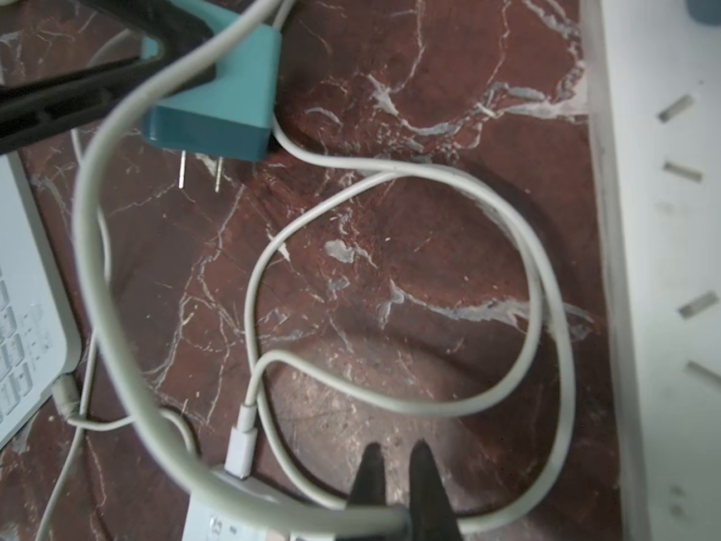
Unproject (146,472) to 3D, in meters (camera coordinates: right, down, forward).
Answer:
(-0.093, 0.082, 0.179)

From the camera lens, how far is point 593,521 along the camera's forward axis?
0.102 metres

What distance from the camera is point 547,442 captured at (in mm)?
108

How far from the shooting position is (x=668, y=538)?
0.249 ft

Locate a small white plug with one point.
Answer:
(240, 443)

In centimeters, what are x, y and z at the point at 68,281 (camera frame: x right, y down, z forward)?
(-15.2, 0.5, 21.2)

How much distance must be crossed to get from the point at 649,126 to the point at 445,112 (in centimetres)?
6.3

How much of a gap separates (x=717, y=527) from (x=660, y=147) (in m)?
0.075

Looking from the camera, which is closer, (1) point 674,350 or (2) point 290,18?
(1) point 674,350

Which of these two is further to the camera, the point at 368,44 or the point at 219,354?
the point at 219,354

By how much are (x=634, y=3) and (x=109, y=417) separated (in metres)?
0.248

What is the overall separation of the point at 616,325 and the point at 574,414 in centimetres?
2.7

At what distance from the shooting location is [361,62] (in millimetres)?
141

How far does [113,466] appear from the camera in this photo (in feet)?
0.620

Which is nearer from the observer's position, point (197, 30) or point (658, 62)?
point (658, 62)

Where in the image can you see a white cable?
(84, 220)

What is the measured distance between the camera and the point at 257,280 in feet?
0.511

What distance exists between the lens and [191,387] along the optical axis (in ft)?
0.559

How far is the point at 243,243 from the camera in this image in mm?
162
